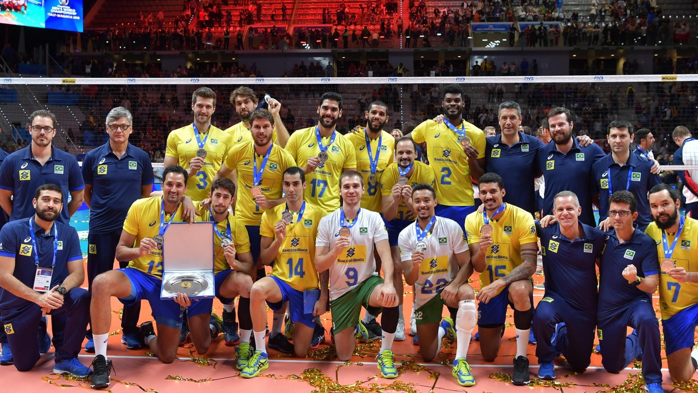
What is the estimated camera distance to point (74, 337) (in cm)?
553

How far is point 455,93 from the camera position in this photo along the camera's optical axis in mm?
7094

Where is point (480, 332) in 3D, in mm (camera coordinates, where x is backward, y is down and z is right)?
(-6184, 1367, 1319)

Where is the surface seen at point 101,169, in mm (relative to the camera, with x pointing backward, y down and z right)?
(-6340, -281, -2607)

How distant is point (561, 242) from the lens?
19.0ft

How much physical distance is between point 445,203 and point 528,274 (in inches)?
63.6

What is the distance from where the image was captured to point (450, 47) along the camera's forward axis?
26.2 metres

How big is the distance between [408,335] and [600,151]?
3.02 metres

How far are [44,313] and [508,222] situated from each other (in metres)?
4.60

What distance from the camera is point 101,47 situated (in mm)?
28133

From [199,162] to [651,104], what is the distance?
19.2 meters

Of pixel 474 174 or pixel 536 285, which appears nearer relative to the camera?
pixel 474 174

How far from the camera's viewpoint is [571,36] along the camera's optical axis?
85.5ft

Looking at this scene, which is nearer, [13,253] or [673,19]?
[13,253]

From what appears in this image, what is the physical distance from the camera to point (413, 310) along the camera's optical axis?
6.48 metres

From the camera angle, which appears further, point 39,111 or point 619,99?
point 619,99

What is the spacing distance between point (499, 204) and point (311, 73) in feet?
70.5

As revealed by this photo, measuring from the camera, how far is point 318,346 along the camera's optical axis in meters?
6.55

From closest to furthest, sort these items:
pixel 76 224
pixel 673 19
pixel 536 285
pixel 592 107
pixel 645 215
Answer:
pixel 645 215 < pixel 536 285 < pixel 76 224 < pixel 592 107 < pixel 673 19

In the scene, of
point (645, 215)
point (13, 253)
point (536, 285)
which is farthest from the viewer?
point (536, 285)

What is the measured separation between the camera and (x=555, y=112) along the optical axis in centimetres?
678

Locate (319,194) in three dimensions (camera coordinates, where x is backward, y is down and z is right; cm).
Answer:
(-672, -3, -33)

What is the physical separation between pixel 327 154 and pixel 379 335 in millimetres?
2145
